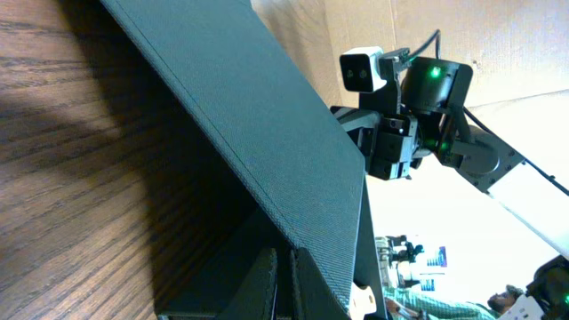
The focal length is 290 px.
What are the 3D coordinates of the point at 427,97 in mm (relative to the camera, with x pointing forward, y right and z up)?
(330, 161, 73)

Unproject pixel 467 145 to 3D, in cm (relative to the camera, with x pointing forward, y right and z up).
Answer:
(32.9, 20.7, 1.7)

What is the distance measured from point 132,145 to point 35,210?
4.6 cm

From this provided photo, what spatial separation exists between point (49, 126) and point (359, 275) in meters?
0.285

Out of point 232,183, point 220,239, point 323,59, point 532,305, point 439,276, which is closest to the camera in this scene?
point 220,239

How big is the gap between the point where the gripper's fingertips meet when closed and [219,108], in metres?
0.062

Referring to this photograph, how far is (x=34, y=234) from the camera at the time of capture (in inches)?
3.44

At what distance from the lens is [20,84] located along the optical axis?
0.294ft

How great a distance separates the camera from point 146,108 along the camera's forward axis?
138mm

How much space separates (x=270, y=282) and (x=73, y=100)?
9.7 cm

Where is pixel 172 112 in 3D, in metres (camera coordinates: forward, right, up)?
(0.156, -0.062, 0.026)

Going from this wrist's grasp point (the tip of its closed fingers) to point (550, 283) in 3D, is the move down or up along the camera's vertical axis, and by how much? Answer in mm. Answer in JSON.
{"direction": "down", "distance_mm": 132}

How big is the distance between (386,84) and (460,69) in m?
0.096

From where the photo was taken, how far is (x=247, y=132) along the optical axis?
12.0 cm

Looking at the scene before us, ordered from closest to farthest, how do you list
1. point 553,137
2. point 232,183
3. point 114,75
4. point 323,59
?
point 114,75
point 232,183
point 323,59
point 553,137

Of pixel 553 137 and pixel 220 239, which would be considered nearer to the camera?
pixel 220 239

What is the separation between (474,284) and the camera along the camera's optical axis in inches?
80.58

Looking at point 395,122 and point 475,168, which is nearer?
point 395,122

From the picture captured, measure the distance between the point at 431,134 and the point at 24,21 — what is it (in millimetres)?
378

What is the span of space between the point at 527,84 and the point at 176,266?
0.972 meters

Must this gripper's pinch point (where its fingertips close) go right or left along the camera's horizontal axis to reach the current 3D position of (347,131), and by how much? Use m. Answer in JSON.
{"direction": "right", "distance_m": 0.060}

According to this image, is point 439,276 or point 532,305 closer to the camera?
point 532,305

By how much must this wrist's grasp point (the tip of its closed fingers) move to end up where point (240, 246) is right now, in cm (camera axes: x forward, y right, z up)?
(8.5, -2.8, -2.0)

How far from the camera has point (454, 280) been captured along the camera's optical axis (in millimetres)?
2087

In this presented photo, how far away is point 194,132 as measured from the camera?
0.565 feet

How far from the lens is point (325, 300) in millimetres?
61

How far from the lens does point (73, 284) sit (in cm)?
9.5
